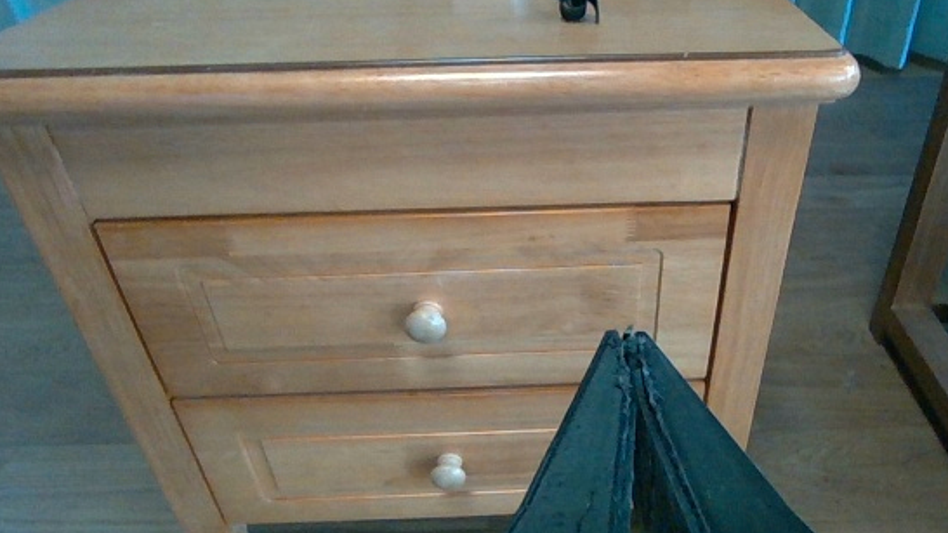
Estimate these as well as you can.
**Estimate the actual length of the drawer at (257, 306).**
I'd guess 15in.

**What depth does the camera see the drawer at (257, 306) at?**
The drawer at (257, 306) sits about 17in away.

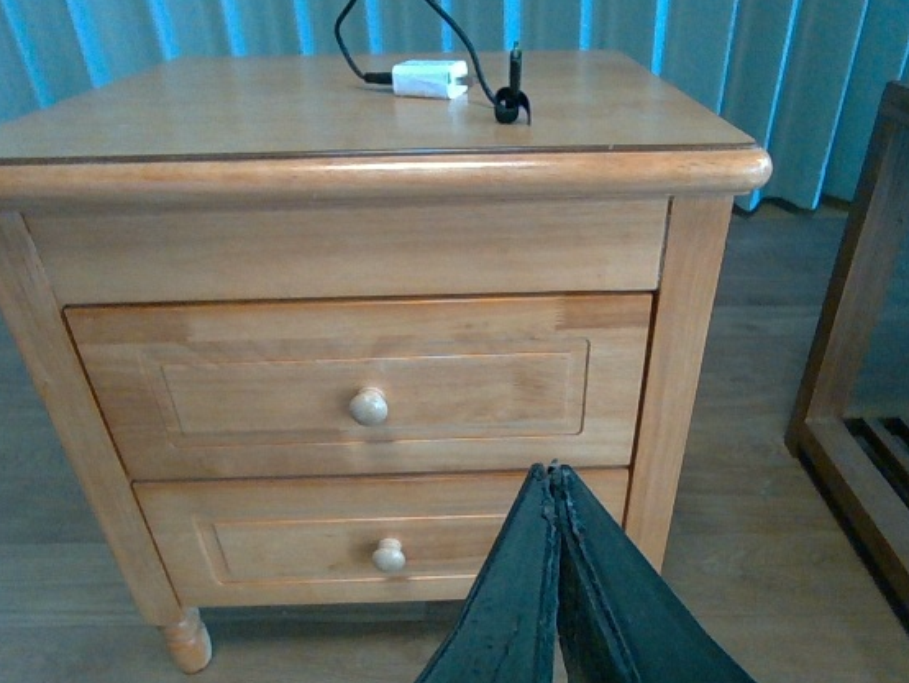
**What depth does the camera see the drawer at (212, 391) at?**
The drawer at (212, 391) sits about 17in away.

